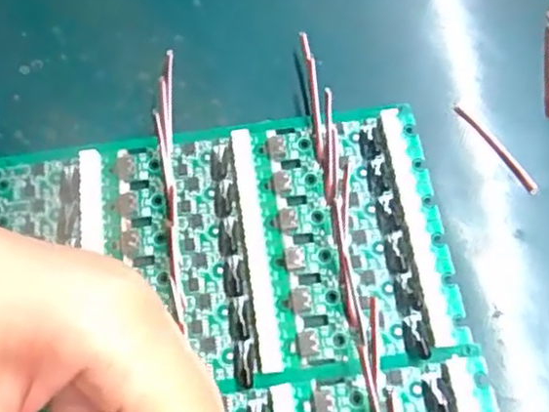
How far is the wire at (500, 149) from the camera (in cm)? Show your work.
Endpoints: (457, 104), (537, 192)
Physical size ≈ 5.0 cm
Apparent size = √((537 − 457)² + (192 − 104)²) = 119 px
Focal length ≈ 650 px
Distance from the camera = focal length × physical size ÷ apparent size = 650 × 5.0 ÷ 119 = 27.3 cm
